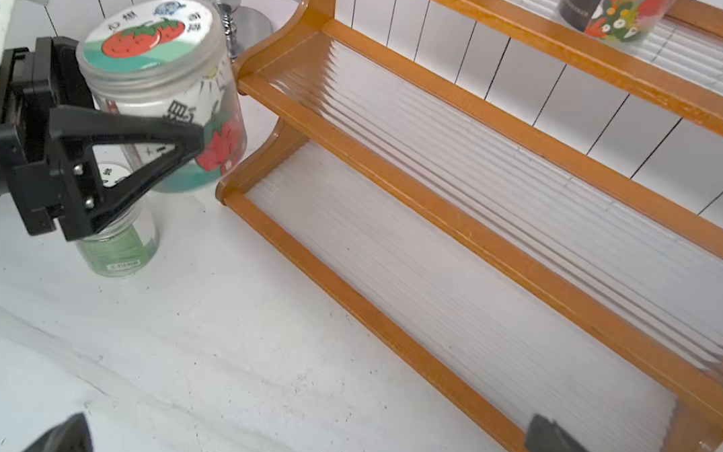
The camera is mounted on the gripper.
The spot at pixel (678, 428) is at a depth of 445 millimeters.
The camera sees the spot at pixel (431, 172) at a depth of 399 millimeters.
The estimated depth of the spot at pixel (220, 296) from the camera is 471 millimeters.
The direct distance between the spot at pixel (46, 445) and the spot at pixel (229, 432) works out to 357 millimeters.
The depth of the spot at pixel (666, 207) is 391 millimeters.
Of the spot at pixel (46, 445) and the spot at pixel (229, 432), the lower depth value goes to the spot at pixel (46, 445).
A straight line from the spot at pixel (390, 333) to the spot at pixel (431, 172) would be 159 millimeters long.
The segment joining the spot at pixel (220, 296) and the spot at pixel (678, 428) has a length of 434 millimeters.
